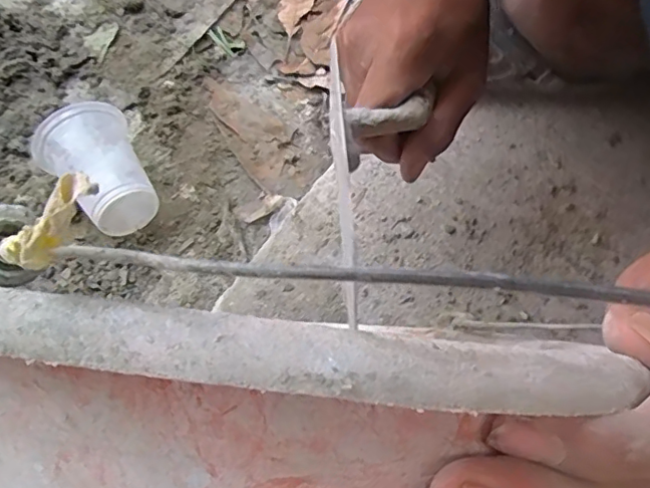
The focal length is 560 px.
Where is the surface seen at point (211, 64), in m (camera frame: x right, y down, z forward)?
(-0.128, -0.202, 0.630)

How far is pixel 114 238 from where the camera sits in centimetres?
51.2

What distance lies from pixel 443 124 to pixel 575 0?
6.21 inches

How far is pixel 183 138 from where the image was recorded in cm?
57.5

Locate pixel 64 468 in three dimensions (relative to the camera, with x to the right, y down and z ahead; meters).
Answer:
(-0.052, 0.045, 0.111)

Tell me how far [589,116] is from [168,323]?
444mm

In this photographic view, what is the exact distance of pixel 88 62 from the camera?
24.42 inches

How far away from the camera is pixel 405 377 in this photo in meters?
0.10

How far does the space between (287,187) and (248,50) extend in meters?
0.20

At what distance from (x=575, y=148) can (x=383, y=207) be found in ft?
0.53

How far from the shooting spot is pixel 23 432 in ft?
0.37

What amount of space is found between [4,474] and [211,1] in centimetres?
64.6

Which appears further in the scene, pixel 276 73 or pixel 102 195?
pixel 276 73

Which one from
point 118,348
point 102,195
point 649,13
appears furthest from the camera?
point 102,195

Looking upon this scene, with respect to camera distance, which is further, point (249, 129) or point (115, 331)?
point (249, 129)

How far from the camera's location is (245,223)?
533 millimetres

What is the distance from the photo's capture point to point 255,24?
0.66m

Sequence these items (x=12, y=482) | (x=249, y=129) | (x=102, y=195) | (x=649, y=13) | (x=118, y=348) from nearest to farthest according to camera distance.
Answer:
(x=118, y=348)
(x=12, y=482)
(x=649, y=13)
(x=102, y=195)
(x=249, y=129)

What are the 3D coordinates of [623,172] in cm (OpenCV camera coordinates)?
(23.0, -5.5, 43.4)

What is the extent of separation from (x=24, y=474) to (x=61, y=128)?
0.44 m

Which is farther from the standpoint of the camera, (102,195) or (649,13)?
(102,195)

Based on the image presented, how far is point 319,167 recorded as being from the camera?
57.1 cm

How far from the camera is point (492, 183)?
427 mm
